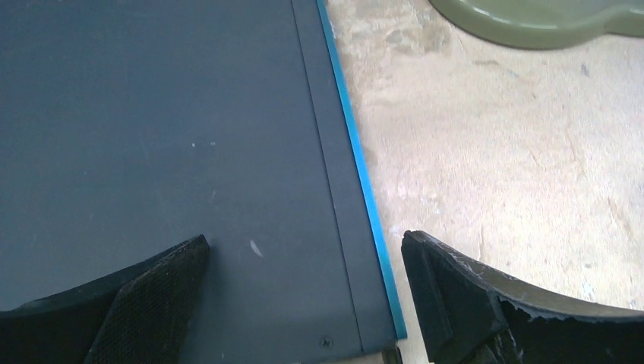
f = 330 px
From the camera, the surface at (254, 28) is more distant than the surface at (184, 282) by 80 millimeters.
The nearer to the camera, of the surface at (574, 218) and the surface at (155, 186), is the surface at (155, 186).
The range from the camera to the surface at (43, 189) is 166 millimeters.
The 3D distance between the surface at (42, 21) and the surface at (43, 189) comes to 121 millimeters.
The camera depth at the surface at (42, 21) is 208 millimeters.
Measured point to point, the surface at (574, 218) and the surface at (254, 28) are 228 millimeters apart.
Measured in 3D, the distance from the surface at (155, 186) to the surface at (337, 118) is 101 millimeters.
The surface at (337, 118) has a depth from the camera of 176 millimeters.
